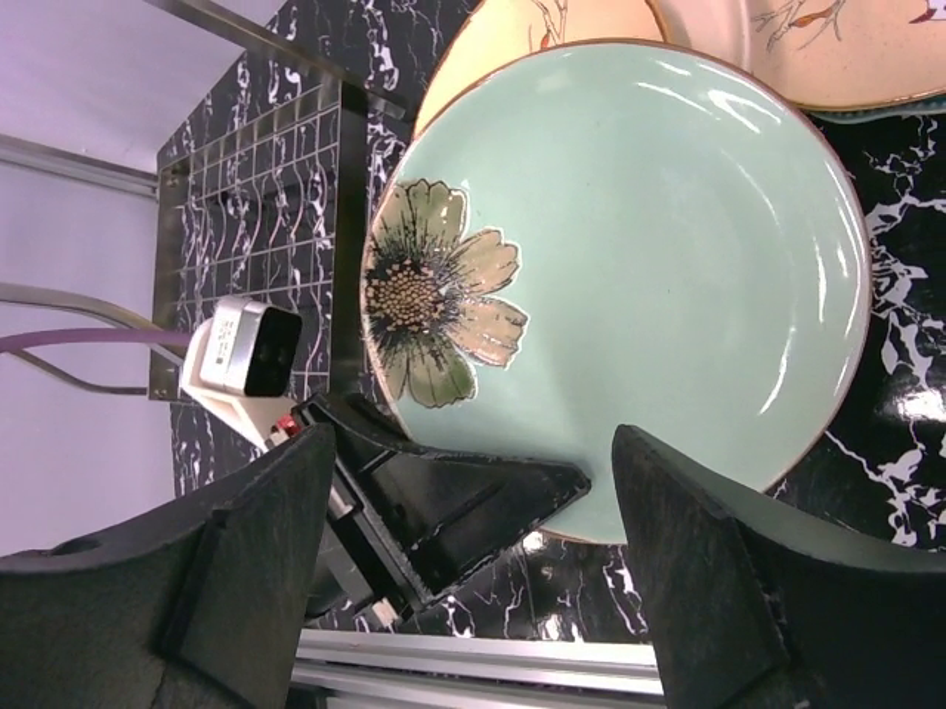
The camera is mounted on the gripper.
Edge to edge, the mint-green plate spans 19.0 cm.
